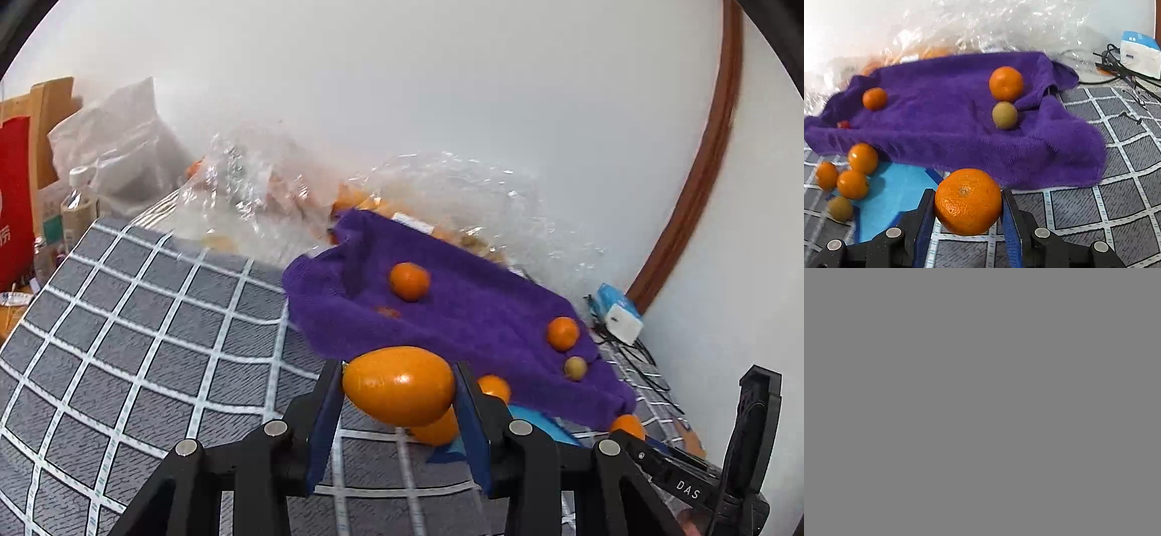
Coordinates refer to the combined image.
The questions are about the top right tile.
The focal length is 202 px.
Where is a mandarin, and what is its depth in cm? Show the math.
Pixel: (968, 201)
Opposite edges: (934, 202), (1001, 202)
Size in the image = 1001 - 934 = 67 px
True size ~ 3.6 cm
Distance = focal length * true size / size in the image = 202 * 3.6 / 67 = 10.9 cm
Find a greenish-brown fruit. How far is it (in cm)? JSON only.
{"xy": [841, 209], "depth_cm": 15.5}
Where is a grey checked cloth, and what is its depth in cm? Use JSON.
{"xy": [1111, 199], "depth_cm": 12.5}
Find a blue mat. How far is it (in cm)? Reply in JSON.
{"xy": [892, 192], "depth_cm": 18.0}
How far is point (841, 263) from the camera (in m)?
0.054
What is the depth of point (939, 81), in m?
0.329
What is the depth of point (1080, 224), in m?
0.120
